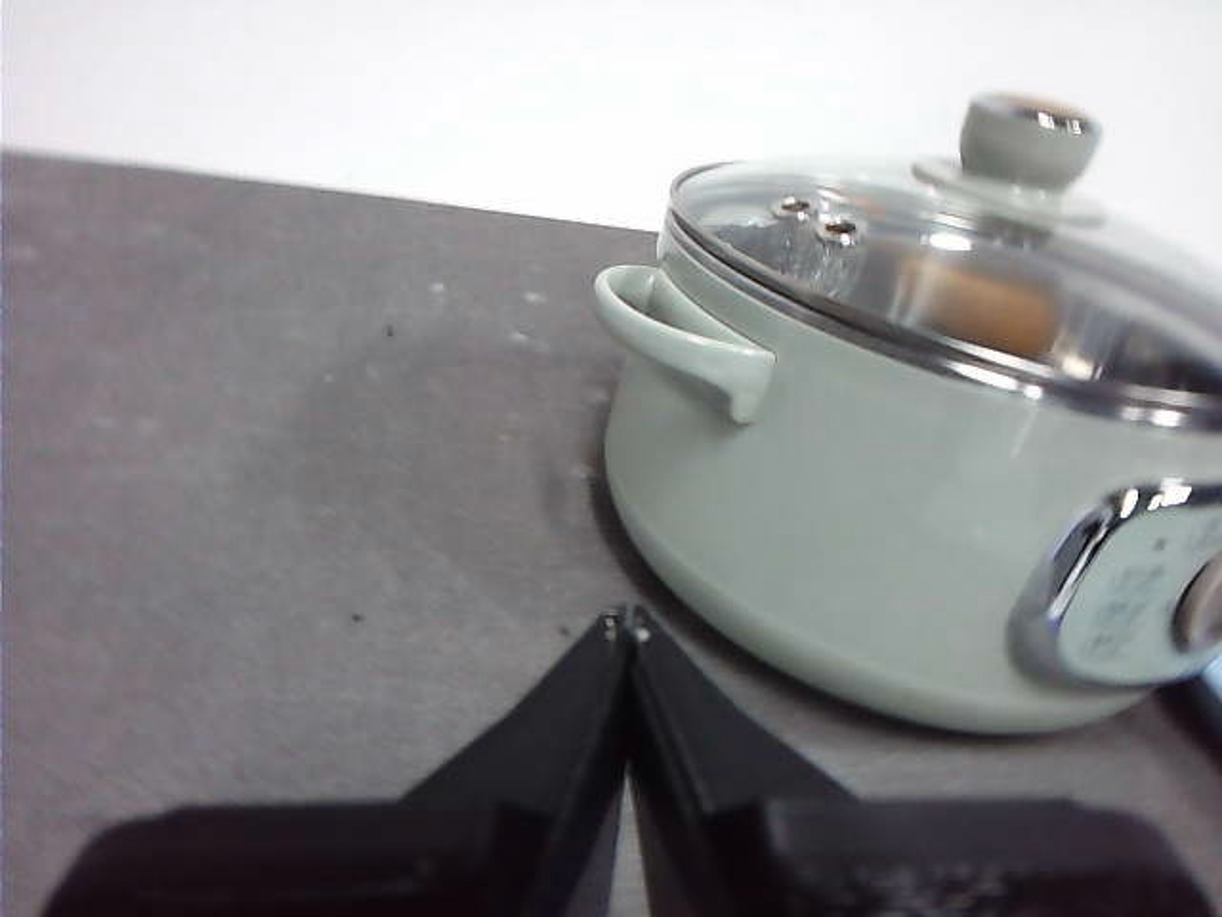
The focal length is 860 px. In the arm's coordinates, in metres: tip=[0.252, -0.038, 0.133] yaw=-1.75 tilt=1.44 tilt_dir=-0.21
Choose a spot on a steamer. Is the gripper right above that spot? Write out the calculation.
Steamer: pixel (898, 516)
Spot straight below the gripper: below the picture
Offset right in the picture ≈ 0.084 m
Offset up in the picture ≈ 0.104 m
Picture right, in the arm's axes = (cos(yaw), sin(yaw)) = (cos(-1.75), sin(-1.75)) = (-0.178, -0.984)
Picture up, in the arm's axes = (-sin(yaw), cos(yaw)) = (0.984, -0.178)
Move = offset right · picture right + offset up · picture up = 0.084 · (-0.178, -0.984) + 0.104 · (0.984, -0.178) = (0.087, -0.101) m
Target = tip + move = (0.252, -0.038) + (0.087, -0.101) = (0.339, -0.139) m
Length of the move = √(0.087² + (-0.101)²) = 0.133 m
Lined up (within 0.02 m)? 0.133 ≥ 0.02, so no
